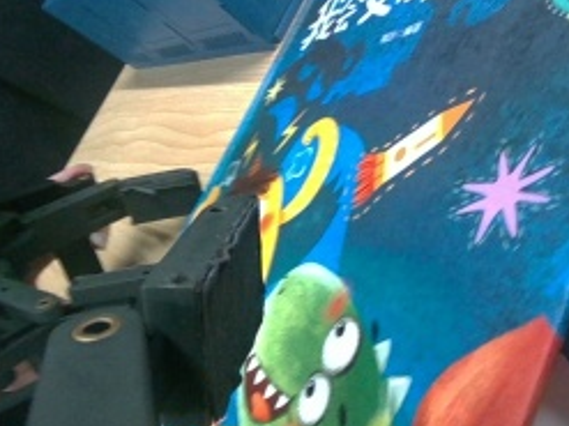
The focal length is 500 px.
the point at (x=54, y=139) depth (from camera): 120.9 cm
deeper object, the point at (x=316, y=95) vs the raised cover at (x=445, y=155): the point at (x=316, y=95)
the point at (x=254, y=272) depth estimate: 10.1 cm
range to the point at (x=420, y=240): 12.1 cm
